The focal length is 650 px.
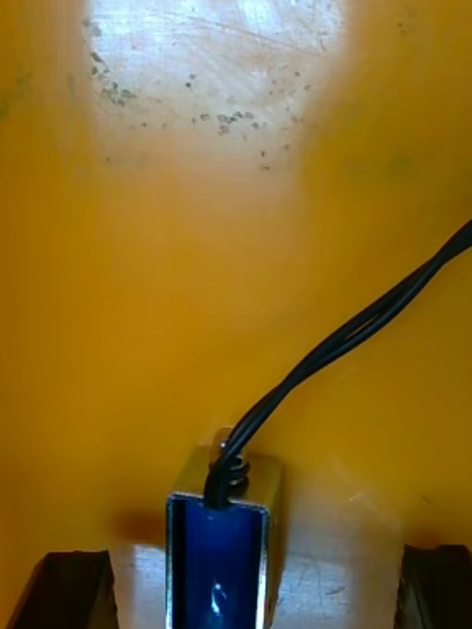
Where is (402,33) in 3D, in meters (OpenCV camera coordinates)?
(0.023, -0.038, 0.084)

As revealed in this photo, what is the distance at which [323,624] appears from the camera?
115mm

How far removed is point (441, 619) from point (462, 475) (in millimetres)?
23

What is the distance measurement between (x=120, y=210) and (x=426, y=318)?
1.94 inches

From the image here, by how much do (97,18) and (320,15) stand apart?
0.03m

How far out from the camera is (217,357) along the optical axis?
0.339 feet

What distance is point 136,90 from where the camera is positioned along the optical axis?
9.3 cm

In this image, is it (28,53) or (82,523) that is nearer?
(28,53)

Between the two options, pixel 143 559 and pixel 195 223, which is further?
pixel 143 559

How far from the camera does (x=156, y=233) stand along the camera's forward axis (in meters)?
0.10

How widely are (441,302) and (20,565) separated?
90 mm

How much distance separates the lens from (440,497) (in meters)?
0.10

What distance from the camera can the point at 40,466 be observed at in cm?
11.6

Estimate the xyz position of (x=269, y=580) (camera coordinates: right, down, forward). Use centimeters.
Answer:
(0.5, 4.1, 10.2)

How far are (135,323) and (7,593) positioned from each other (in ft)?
0.20

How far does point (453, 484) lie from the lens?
0.10m

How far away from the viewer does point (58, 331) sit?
4.23 inches

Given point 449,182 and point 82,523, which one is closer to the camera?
point 449,182

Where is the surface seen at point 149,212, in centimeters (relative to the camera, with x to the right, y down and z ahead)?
(-1.3, -1.6, 9.8)

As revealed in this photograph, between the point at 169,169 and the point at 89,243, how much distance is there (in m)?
0.02

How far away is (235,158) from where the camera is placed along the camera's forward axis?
9.3 centimetres
